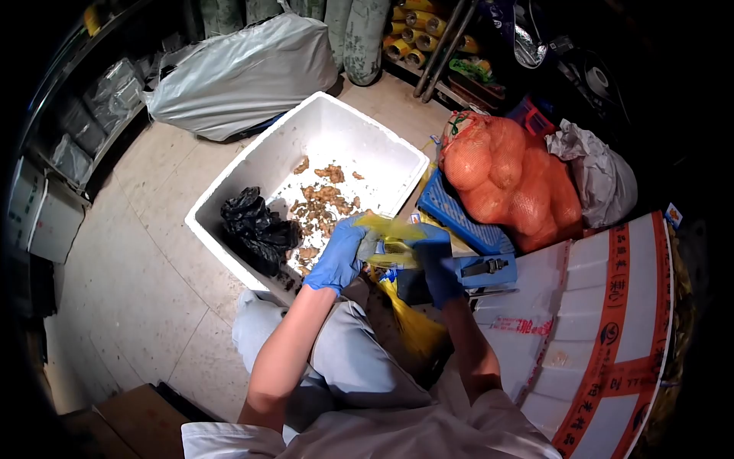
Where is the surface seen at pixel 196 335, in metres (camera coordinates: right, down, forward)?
(-0.625, 0.373, 0.645)

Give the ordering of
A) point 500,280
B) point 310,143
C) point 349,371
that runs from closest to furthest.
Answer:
point 349,371 → point 500,280 → point 310,143

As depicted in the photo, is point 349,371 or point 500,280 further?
point 500,280

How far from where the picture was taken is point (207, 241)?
49.1cm

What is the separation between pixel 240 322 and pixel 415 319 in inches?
24.44

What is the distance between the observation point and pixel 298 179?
2.844 feet

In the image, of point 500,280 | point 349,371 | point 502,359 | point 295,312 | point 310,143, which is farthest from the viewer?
point 310,143

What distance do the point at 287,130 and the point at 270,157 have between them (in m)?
0.102

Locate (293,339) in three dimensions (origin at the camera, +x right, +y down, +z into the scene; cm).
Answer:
(-9.7, 14.1, 28.5)

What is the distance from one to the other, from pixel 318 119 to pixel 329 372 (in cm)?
78.7

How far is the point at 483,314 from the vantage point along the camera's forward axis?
2.304ft

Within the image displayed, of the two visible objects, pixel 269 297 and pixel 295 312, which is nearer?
pixel 295 312

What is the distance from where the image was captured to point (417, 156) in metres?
0.664

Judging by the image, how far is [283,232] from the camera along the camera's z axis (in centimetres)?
74.3

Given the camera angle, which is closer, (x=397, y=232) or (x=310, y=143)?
(x=397, y=232)

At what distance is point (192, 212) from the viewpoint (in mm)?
499

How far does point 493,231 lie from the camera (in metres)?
0.804

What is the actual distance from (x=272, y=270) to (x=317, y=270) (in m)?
0.447

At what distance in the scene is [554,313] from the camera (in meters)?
0.395

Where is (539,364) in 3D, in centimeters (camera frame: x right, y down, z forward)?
(38.1, 28.5, 34.9)

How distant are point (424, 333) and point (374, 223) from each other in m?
0.600

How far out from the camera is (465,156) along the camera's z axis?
0.598 meters

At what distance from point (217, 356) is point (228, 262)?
18.40 inches
